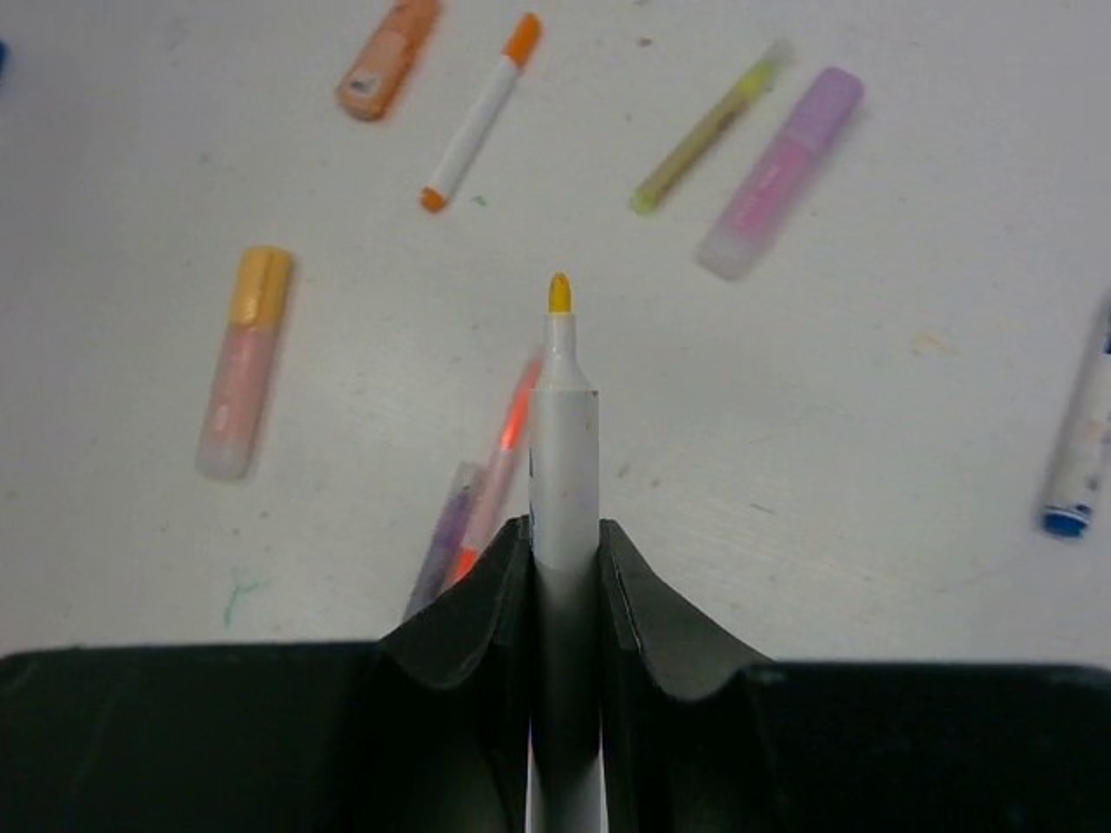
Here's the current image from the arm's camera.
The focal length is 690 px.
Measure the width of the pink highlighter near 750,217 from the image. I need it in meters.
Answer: 0.022 meters
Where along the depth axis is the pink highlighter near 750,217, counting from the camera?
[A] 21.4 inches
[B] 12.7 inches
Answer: B
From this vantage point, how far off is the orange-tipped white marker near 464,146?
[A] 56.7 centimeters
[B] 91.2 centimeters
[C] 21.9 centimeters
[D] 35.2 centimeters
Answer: D
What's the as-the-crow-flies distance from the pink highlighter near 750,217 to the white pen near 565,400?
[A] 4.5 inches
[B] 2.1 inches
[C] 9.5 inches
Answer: C
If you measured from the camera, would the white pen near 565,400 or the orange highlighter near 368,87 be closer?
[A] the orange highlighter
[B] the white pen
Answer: B
